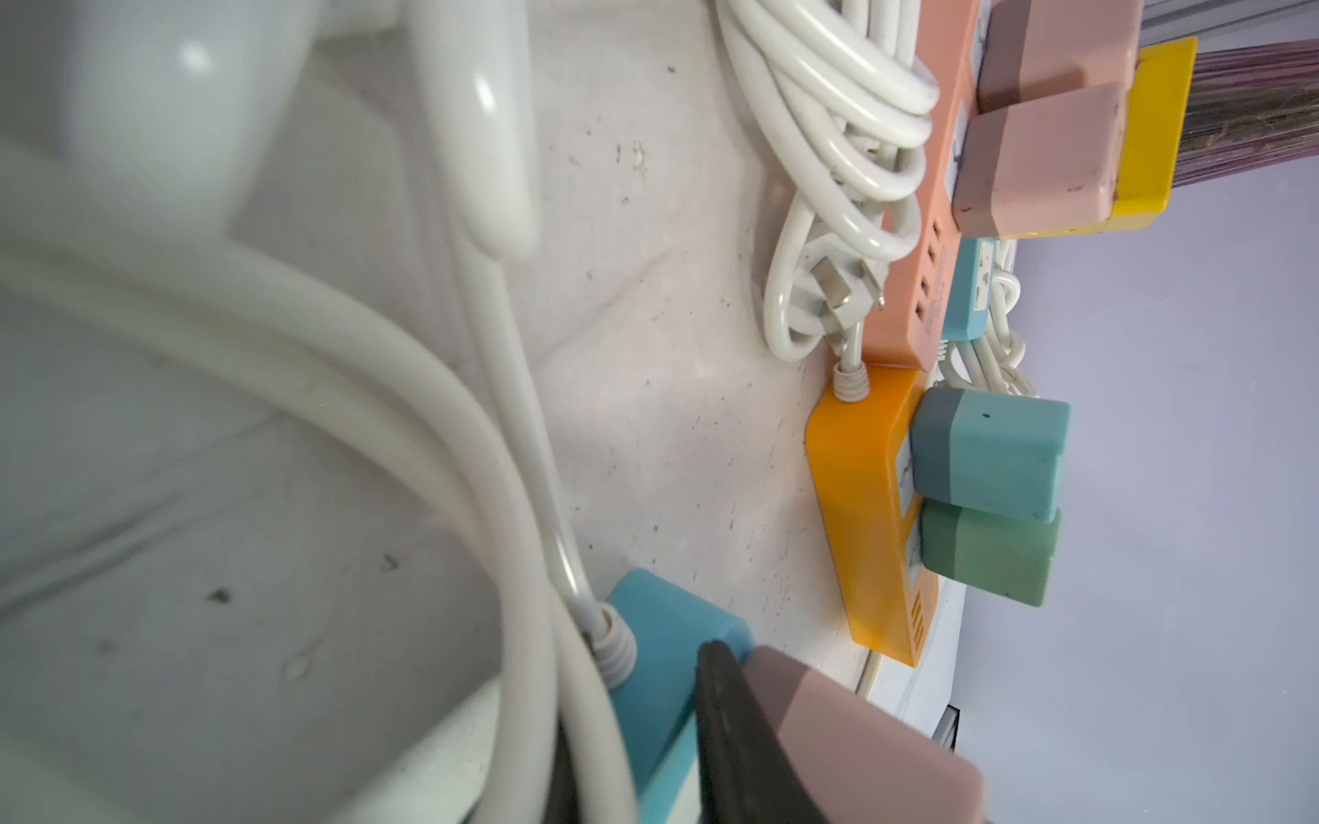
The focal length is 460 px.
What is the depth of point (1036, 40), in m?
0.180
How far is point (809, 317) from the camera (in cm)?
15.0
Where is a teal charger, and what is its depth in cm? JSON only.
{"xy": [986, 441], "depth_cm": 16.8}
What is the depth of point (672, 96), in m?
0.107
